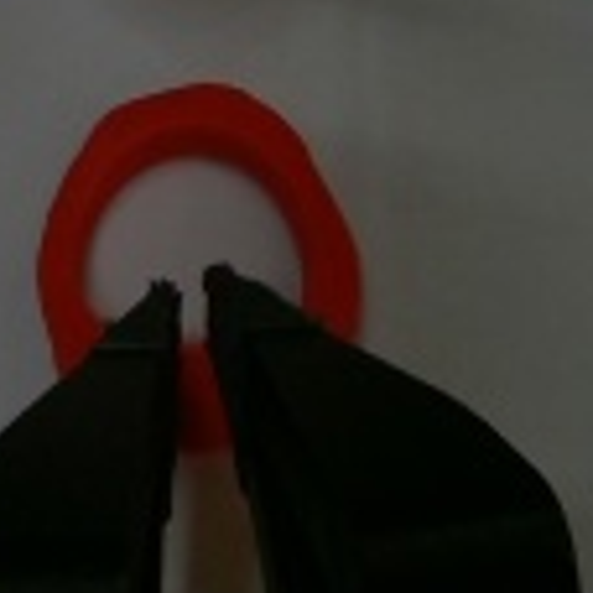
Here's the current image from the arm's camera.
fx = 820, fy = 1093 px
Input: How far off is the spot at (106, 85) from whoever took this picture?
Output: The spot at (106, 85) sits about 167 millimeters away.
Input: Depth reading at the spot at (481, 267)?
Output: It's roughly 167 millimeters from the lens.
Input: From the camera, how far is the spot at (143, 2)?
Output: Depth: 175 millimeters.
